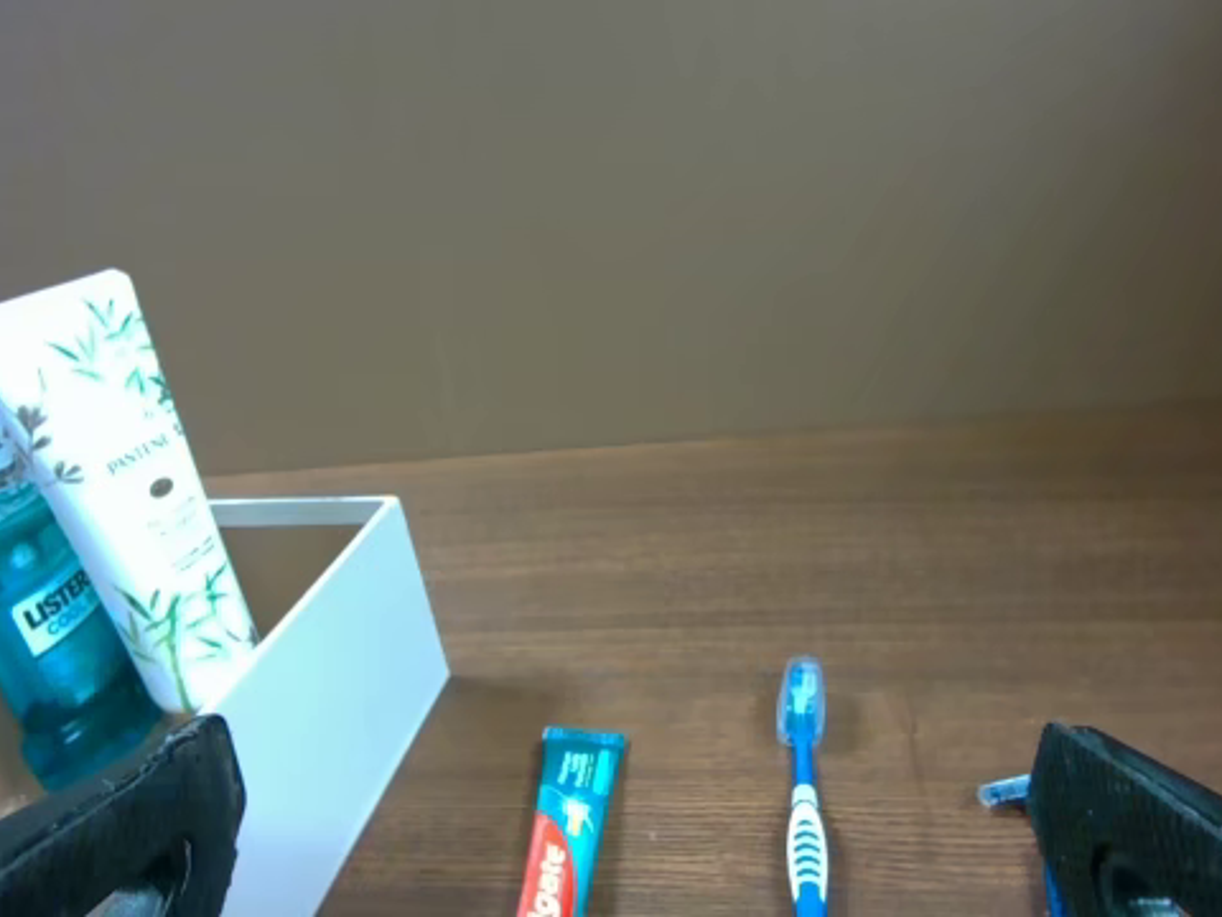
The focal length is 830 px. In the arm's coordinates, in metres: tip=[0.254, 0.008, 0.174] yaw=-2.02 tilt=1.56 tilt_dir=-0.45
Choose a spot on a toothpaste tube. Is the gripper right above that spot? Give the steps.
Toothpaste tube: pixel (581, 752)
Where the gripper would land: below the picture
Error right in the picture ≈ -0.052 m
Error up in the picture ≈ 0.181 m
Picture right, in the arm's axes = (cos(yaw), sin(yaw)) = (cos(-2.02), sin(-2.02)) = (-0.434, -0.901)
Picture up, in the arm's axes = (-sin(yaw), cos(yaw)) = (0.901, -0.434)
Move = error right * picture right + error up * picture up = -0.052 * (-0.434, -0.901) + 0.181 * (0.901, -0.434) = (0.186, -0.032) m
Goal = tip + move = (0.254, 0.008) + (0.186, -0.032) = (0.440, -0.024) m
Distance to move = sqrt(0.186^2 + (-0.032)^2) = 0.189 m
Lined up (within 0.02 m)? 0.189 >= 0.02, so no
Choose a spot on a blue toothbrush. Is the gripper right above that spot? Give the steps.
Blue toothbrush: pixel (803, 676)
Where the gripper would land: below the picture
Error right in the picture ≈ 0.042 m
Error up in the picture ≈ 0.201 m
Picture right, in the arm's axes = (cos(yaw), sin(yaw)) = (cos(-2.02), sin(-2.02)) = (-0.434, -0.901)
Picture up, in the arm's axes = (-sin(yaw), cos(yaw)) = (0.901, -0.434)
Move = error right * picture right + error up * picture up = 0.042 * (-0.434, -0.901) + 0.201 * (0.901, -0.434) = (0.163, -0.125) m
Goal = tip + move = (0.254, 0.008) + (0.163, -0.125) = (0.417, -0.117) m
Distance to move = sqrt(0.163^2 + (-0.125)^2) = 0.205 m
Lined up (within 0.02 m)? 0.205 >= 0.02, so no
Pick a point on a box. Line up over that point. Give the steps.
Box: pixel (334, 696)
Where the gripper would land: below the picture
Error right in the picture ≈ -0.137 m
Error up in the picture ≈ 0.168 m
Picture right, in the arm's axes = (cos(yaw), sin(yaw)) = (cos(-2.02), sin(-2.02)) = (-0.434, -0.901)
Picture up, in the arm's axes = (-sin(yaw), cos(yaw)) = (0.901, -0.434)
Move = error right * picture right + error up * picture up = -0.137 * (-0.434, -0.901) + 0.168 * (0.901, -0.434) = (0.211, 0.051) m
Goal = tip + move = (0.254, 0.008) + (0.211, 0.051) = (0.465, 0.059) m
Distance to move = sqrt(0.211^2 + 0.051^2) = 0.217 m
Lined up already (within 0.02 m)? 0.217 >= 0.02, so no
